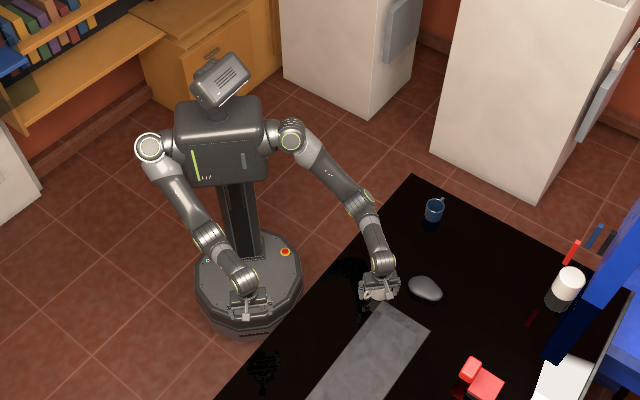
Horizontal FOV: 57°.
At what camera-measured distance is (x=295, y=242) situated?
3.191 m

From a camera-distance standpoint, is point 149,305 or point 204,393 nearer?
point 204,393

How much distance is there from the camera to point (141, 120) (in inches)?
148.59

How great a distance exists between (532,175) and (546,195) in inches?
10.50

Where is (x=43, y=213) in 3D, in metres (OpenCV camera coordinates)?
(-1.562, 0.076, 3.315)

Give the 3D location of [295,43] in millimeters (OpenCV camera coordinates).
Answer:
(-155, -990, 3713)

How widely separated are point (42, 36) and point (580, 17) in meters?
2.338

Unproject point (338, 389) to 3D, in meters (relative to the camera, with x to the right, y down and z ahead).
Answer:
(0.060, 0.610, 1.889)

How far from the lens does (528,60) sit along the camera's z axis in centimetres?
275.3

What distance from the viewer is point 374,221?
6.530ft

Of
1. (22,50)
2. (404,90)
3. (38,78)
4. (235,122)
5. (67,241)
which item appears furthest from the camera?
(404,90)

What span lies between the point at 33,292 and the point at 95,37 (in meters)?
1.378

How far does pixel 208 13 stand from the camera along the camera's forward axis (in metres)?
3.256

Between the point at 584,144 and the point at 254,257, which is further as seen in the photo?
the point at 584,144

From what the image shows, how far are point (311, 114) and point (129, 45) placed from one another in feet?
3.975

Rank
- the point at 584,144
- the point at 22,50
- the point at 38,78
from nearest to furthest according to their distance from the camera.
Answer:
the point at 22,50 → the point at 38,78 → the point at 584,144

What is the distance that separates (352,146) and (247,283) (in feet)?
6.753

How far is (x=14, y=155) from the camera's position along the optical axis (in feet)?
10.199

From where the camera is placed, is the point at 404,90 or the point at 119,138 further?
the point at 404,90

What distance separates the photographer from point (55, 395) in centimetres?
267.7

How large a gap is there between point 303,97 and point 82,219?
158.1cm

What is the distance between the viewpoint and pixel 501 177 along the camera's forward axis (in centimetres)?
335.3

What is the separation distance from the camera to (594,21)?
243.9 centimetres
